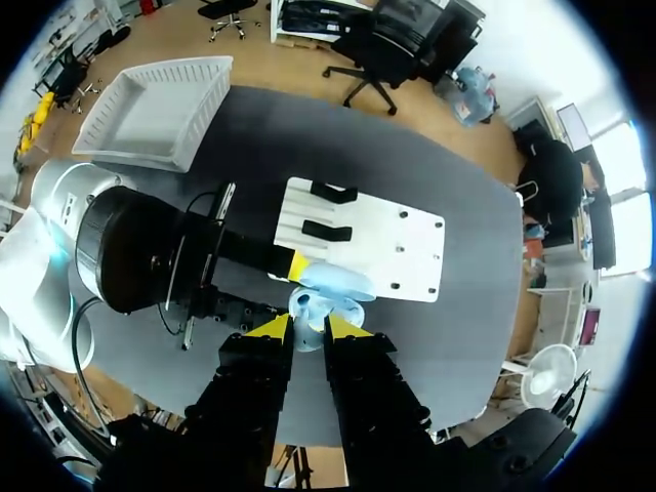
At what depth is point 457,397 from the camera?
327 mm

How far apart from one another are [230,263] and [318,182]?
0.177 meters

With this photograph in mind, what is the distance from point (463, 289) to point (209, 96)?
595 mm

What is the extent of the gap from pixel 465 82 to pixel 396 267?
6.646 ft

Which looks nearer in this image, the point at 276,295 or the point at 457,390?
the point at 276,295

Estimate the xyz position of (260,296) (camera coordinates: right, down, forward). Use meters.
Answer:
(-0.081, 0.086, 0.305)

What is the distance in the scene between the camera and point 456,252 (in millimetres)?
367

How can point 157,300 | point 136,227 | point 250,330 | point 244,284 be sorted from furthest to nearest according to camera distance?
point 244,284
point 250,330
point 157,300
point 136,227

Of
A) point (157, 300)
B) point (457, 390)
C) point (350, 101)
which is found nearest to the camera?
point (157, 300)

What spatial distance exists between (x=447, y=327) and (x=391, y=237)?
8.74 inches

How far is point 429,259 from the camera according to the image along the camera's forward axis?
0.349 meters

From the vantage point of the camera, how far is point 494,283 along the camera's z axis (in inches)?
14.88

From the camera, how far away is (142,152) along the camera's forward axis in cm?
30.7

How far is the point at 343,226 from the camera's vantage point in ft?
1.090

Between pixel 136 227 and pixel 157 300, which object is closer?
pixel 136 227

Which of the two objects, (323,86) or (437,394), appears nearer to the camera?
(437,394)

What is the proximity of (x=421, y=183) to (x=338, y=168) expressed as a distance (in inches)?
6.60

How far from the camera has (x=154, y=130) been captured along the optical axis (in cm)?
31.6

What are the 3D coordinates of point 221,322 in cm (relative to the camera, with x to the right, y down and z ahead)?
(-6.7, 6.0, 13.6)

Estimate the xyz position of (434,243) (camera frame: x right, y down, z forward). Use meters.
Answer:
(0.215, 0.009, 0.355)

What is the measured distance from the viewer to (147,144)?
12.23 inches

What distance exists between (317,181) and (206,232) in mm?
207

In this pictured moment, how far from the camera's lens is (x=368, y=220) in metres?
0.340
